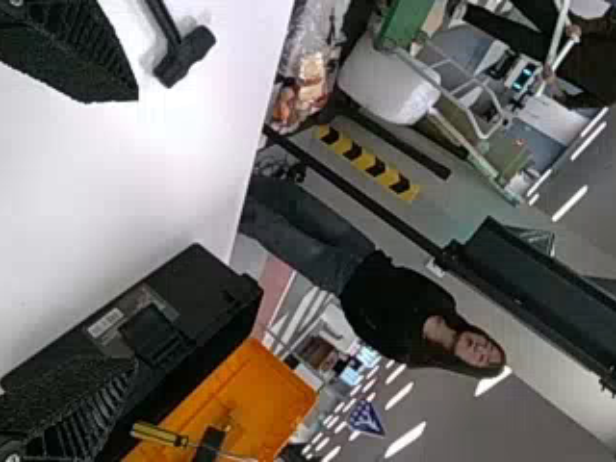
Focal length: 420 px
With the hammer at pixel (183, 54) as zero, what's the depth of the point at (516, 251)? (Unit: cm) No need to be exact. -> 134 cm
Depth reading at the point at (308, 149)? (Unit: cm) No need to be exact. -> 285 cm
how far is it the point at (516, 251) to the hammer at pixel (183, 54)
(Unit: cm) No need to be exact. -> 168 cm
